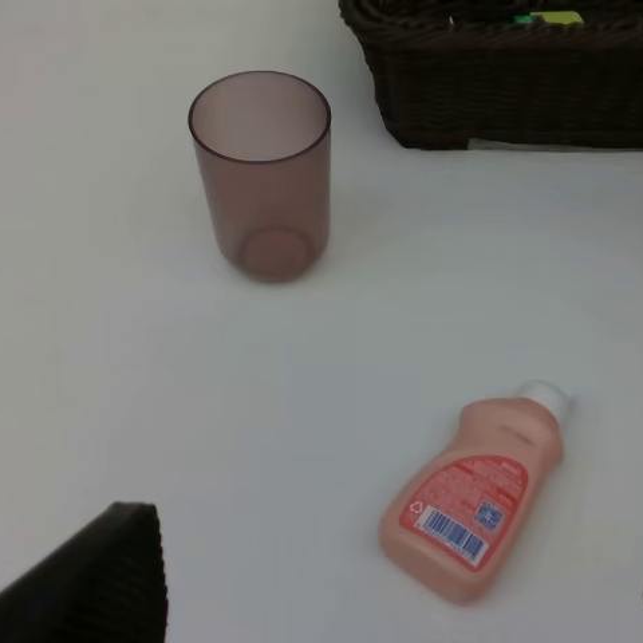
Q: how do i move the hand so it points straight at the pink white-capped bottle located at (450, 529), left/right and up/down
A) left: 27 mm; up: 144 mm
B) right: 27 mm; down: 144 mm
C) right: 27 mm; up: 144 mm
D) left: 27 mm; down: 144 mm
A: B
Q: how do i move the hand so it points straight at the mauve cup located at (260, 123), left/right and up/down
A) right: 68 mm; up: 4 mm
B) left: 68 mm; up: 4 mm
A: B
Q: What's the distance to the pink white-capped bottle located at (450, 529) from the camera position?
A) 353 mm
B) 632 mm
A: A
